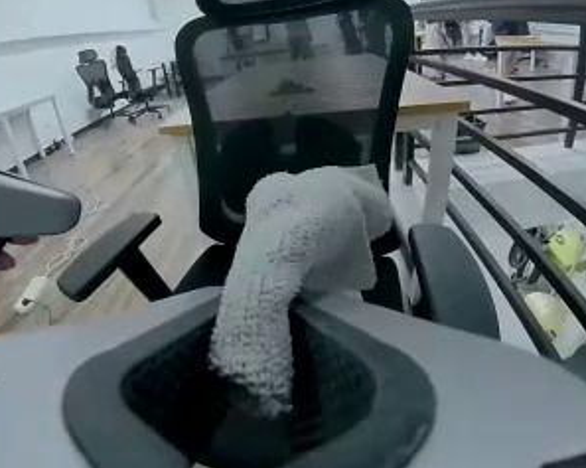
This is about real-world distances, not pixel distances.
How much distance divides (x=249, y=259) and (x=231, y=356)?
0.031m

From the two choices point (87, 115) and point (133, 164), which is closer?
point (133, 164)

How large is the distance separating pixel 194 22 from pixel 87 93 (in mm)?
3986

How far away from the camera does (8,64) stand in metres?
2.013

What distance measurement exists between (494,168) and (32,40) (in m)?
4.603

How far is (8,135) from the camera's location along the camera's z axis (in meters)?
1.929

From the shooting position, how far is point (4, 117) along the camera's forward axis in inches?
72.80

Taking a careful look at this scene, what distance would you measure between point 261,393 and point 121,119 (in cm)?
495.4

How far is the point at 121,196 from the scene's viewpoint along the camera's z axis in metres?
1.947

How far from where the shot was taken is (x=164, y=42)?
4.621 metres

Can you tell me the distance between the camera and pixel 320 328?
0.291ft

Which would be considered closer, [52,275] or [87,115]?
[52,275]

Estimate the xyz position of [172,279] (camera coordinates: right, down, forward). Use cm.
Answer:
(-52.8, 22.0, 131.0)

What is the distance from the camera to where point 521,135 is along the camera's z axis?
1627 millimetres

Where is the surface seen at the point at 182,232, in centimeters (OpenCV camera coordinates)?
(-59.7, 0.7, 158.6)

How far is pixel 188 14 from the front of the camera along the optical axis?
4357 millimetres

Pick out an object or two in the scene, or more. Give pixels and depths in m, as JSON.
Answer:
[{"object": "cloth", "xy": [289, 263], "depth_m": 0.104}, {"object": "chair", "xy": [289, 95], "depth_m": 0.553}]

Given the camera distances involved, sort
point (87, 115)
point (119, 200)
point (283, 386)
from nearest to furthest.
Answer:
point (283, 386) < point (119, 200) < point (87, 115)
